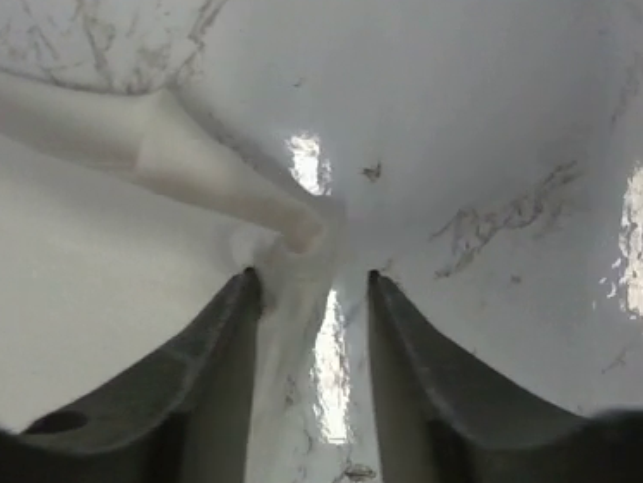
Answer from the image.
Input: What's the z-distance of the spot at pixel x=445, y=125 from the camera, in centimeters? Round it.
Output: 15
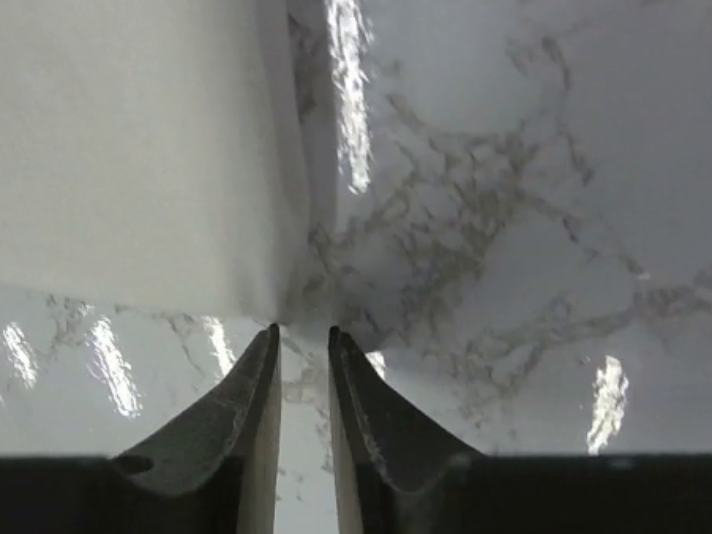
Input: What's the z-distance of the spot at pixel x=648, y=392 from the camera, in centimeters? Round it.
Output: 13
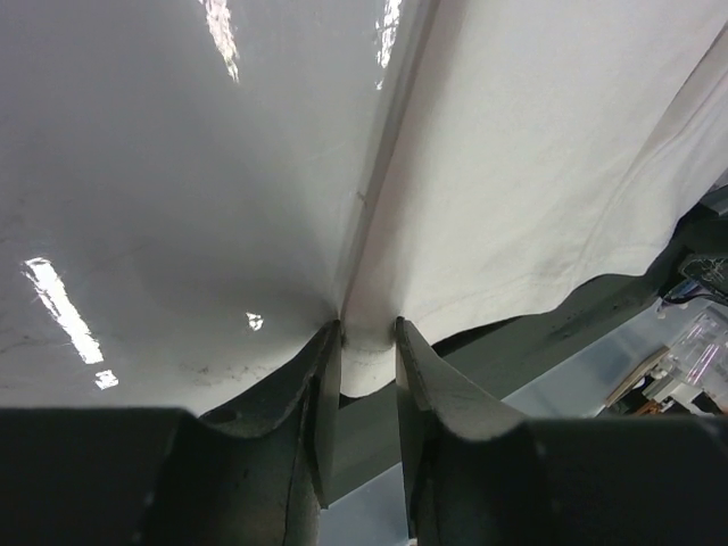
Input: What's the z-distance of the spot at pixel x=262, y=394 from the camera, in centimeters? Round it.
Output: 9
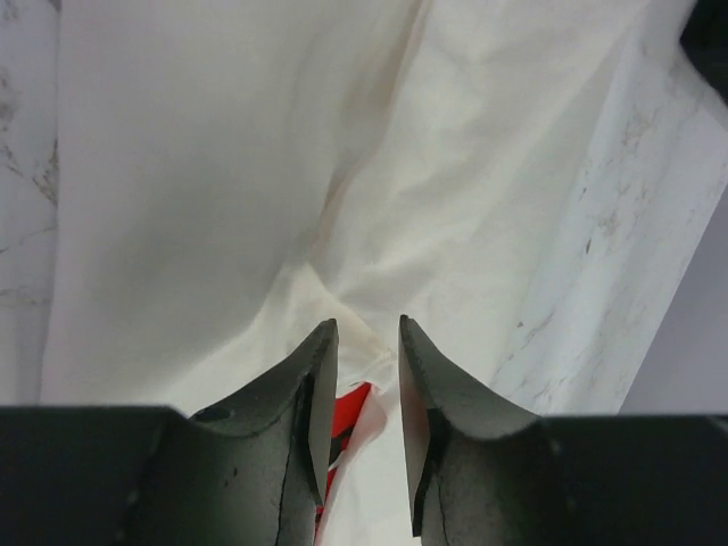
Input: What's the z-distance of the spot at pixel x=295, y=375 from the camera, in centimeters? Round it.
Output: 10
